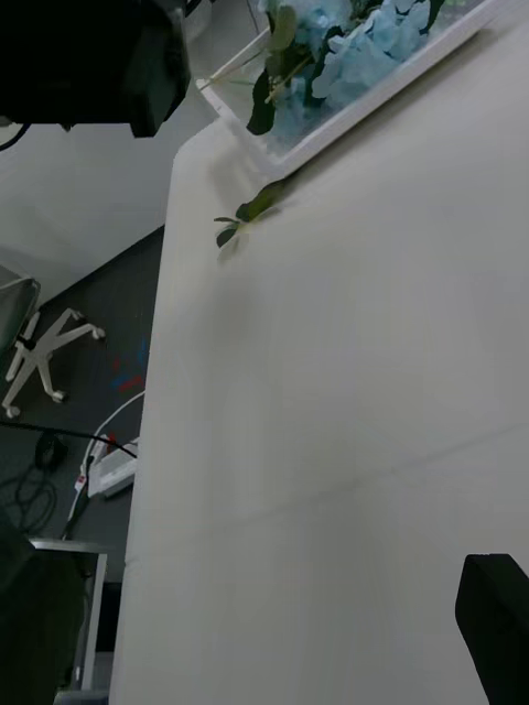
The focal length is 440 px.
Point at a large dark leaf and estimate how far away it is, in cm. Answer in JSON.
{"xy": [263, 116], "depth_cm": 61.3}
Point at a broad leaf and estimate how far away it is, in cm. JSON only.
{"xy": [283, 33], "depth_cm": 53.5}
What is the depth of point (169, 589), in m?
0.335
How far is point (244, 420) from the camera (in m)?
0.394
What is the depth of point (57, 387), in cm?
227.1
